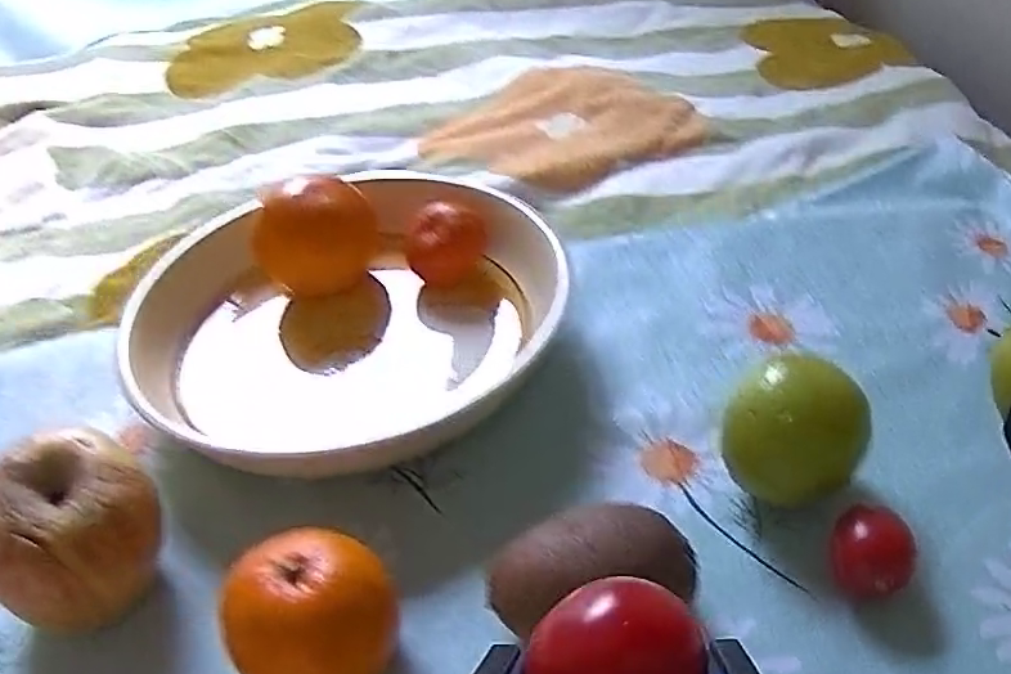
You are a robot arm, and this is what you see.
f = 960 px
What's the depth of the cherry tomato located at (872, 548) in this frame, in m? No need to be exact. About 0.31 m
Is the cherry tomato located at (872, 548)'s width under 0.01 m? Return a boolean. False
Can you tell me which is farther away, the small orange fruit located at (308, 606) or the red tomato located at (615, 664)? The small orange fruit
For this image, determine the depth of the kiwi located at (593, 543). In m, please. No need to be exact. About 0.30 m
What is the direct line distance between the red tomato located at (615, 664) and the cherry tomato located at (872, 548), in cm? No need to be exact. About 19 cm
